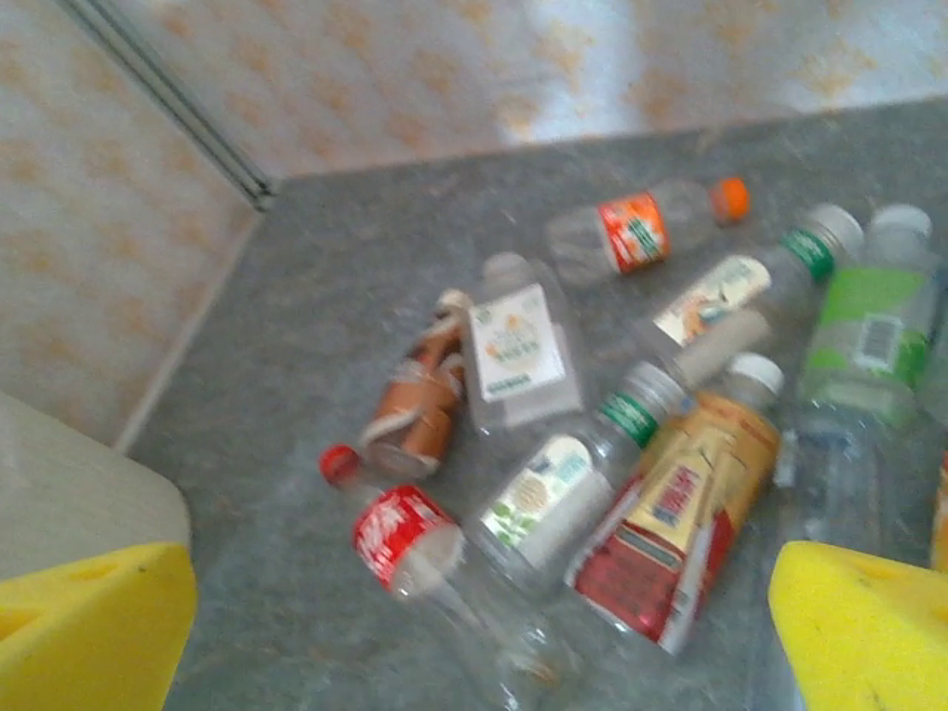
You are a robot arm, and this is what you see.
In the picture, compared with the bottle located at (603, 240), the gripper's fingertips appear lower.
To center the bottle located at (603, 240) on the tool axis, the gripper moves 9.5 centimeters to the right and 4.7 centimeters down.
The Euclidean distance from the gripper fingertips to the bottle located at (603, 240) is 38.6 centimeters.
